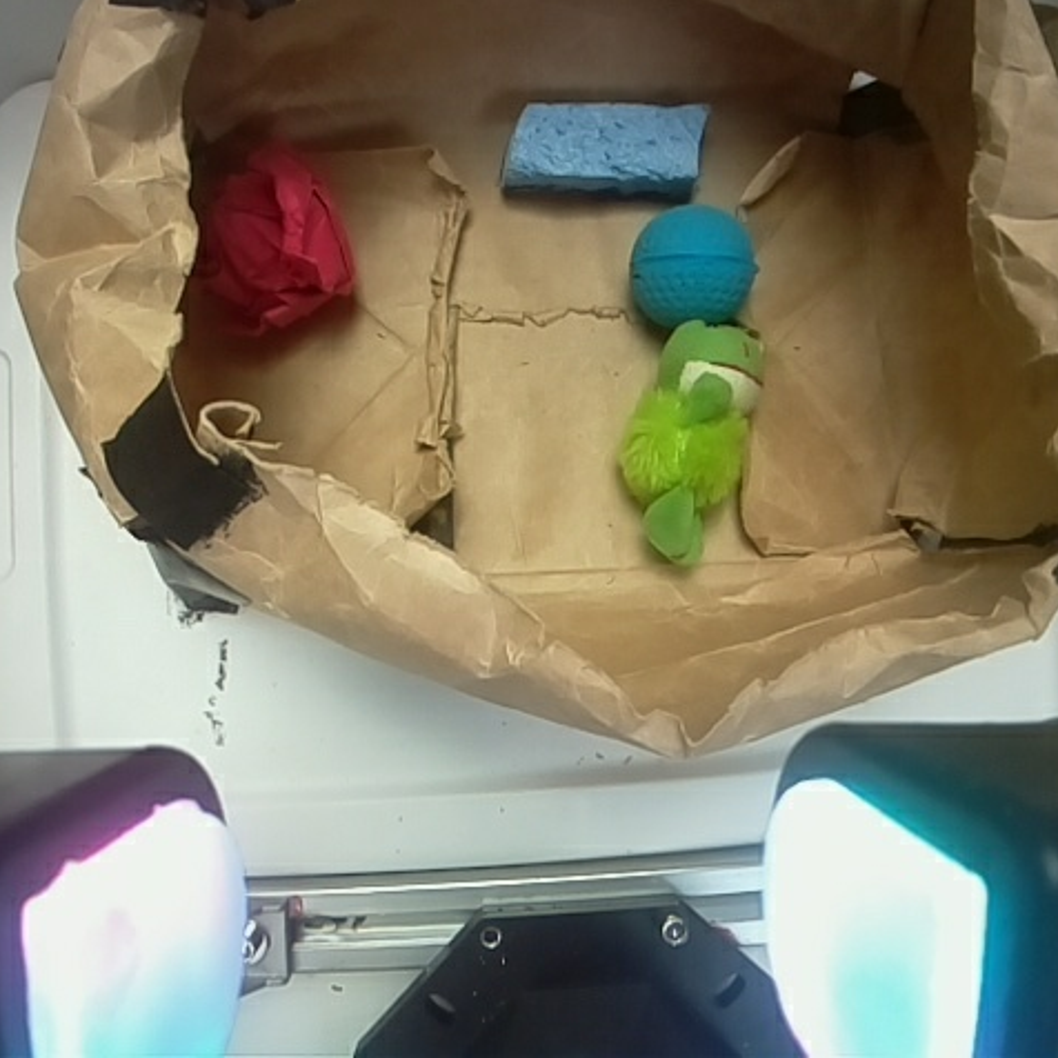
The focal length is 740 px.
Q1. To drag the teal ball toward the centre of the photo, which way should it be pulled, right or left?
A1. left

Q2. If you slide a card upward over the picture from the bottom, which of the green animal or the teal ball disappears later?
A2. the teal ball

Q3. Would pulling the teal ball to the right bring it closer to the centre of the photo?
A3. no

